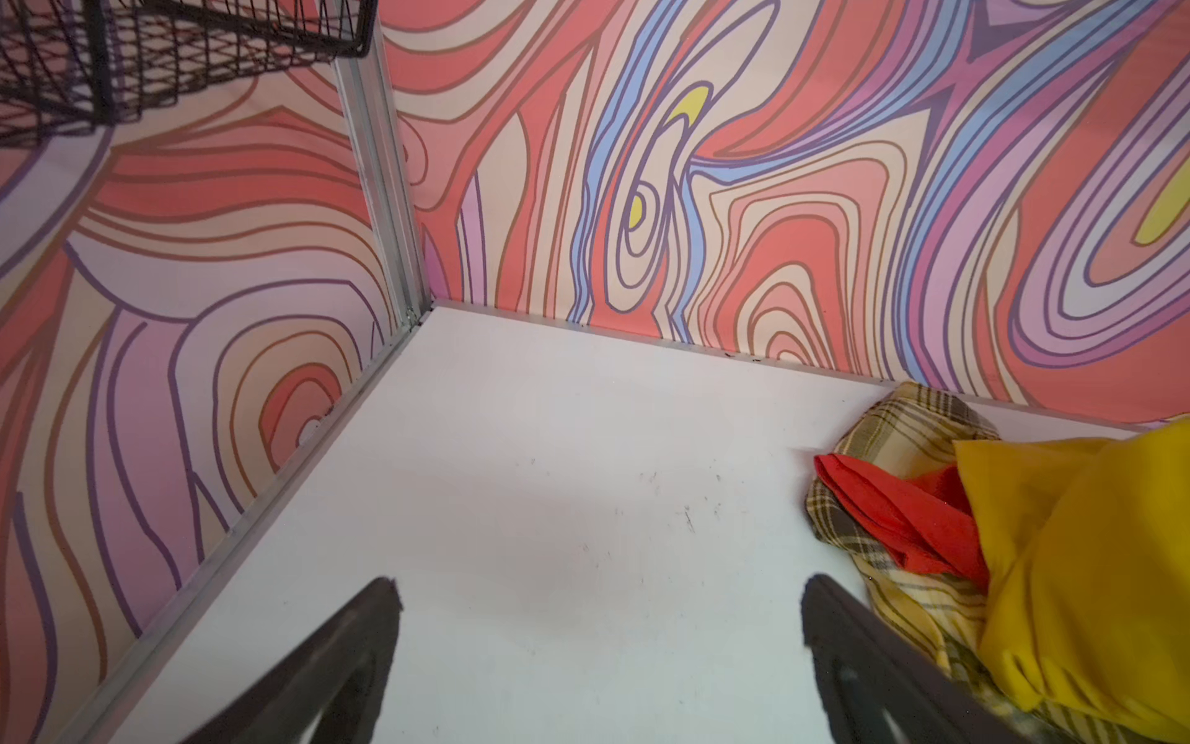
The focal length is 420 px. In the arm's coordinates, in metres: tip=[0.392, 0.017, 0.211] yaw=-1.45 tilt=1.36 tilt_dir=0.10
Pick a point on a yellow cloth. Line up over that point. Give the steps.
Yellow cloth: pixel (1080, 507)
Where the gripper would land: below the picture
Error right in the picture ≈ 0.288 m
Error up in the picture ≈ 0.092 m
Picture right, in the arm's axes = (cos(yaw), sin(yaw)) = (cos(-1.45), sin(-1.45)) = (0.121, -0.993)
Picture up, in the arm's axes = (-sin(yaw), cos(yaw)) = (0.993, 0.121)
Move = error right × picture right + error up × picture up = 0.288 × (0.121, -0.993) + 0.092 × (0.993, 0.121) = (0.126, -0.275) m
Target = tip + move = (0.392, 0.017) + (0.126, -0.275) = (0.518, -0.258) m
Distance to move = √(0.126² + (-0.275)²) = 0.302 m
Already lined up (within 0.02 m)? 0.302 ≥ 0.02, so no
